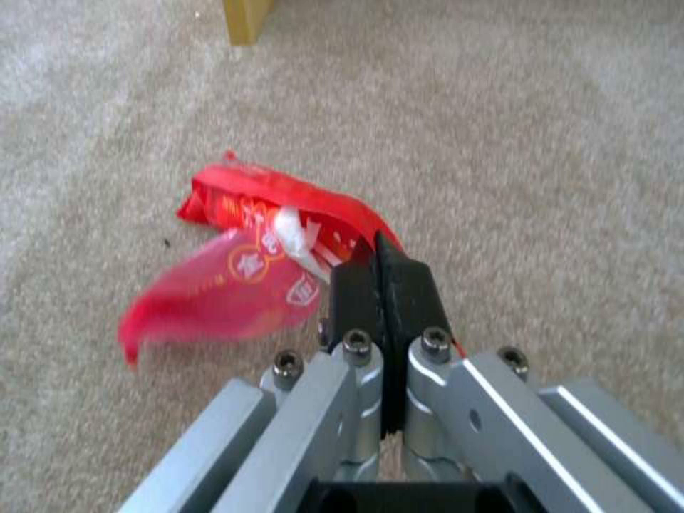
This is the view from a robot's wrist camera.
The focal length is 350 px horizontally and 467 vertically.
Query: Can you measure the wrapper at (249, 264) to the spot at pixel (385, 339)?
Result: 97 millimetres
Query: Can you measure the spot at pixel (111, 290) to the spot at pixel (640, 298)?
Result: 349 millimetres
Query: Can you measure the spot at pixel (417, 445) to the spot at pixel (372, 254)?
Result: 57 millimetres
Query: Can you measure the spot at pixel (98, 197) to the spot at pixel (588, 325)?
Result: 359 millimetres
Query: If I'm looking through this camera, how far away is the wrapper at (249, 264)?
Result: 177 millimetres
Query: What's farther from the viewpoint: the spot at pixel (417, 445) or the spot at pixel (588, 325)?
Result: the spot at pixel (588, 325)
